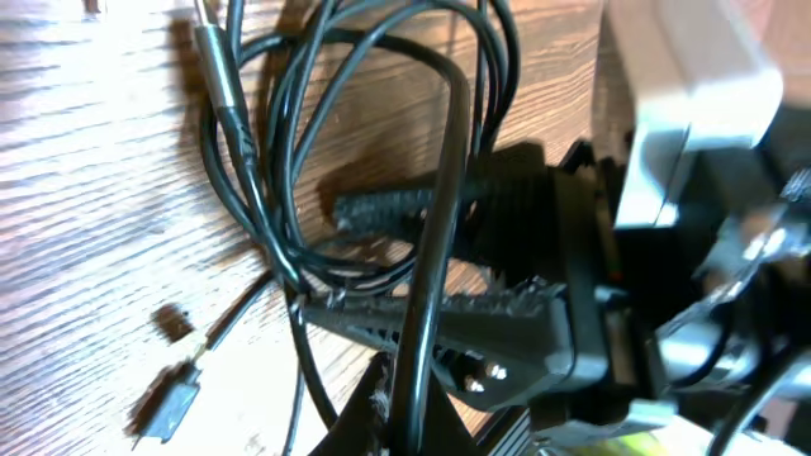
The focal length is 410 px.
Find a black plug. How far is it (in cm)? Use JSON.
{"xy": [165, 409], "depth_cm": 14.6}
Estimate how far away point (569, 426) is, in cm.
13.1
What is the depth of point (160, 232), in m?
0.131
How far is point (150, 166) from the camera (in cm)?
12.3
